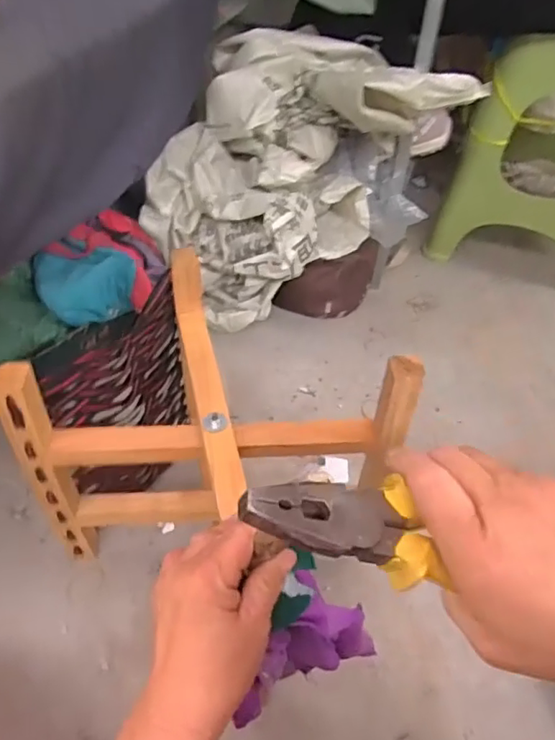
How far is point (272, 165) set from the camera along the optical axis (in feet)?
2.830

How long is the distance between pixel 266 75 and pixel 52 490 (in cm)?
66.5

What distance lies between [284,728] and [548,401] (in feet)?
2.037

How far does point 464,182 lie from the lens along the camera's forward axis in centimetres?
111.3

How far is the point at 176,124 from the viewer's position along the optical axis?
833 mm

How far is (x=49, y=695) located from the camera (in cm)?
62.7

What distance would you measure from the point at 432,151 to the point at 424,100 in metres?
0.325

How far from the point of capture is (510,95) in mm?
970

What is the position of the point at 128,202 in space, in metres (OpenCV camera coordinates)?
(-0.258, -0.289, 0.994)

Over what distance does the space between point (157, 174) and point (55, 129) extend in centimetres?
31.0

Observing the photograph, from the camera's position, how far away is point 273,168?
0.860m

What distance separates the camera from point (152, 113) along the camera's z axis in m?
0.759

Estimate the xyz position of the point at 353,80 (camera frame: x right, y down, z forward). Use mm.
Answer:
(103, -393, 778)

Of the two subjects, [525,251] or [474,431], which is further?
[525,251]

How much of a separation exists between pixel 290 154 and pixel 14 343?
48.4cm

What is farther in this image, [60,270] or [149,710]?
[60,270]

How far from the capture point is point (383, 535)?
9.71 inches

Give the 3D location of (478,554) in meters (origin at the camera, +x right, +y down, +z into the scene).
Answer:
(0.082, 0.075, 0.234)

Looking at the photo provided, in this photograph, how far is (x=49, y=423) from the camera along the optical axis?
1.874 ft

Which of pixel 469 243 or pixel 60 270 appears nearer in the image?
pixel 60 270

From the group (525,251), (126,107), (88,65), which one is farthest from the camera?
(525,251)

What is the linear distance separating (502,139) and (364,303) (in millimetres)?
376

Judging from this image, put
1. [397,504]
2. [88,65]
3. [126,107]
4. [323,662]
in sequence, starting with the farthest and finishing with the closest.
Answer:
[126,107] → [88,65] → [323,662] → [397,504]
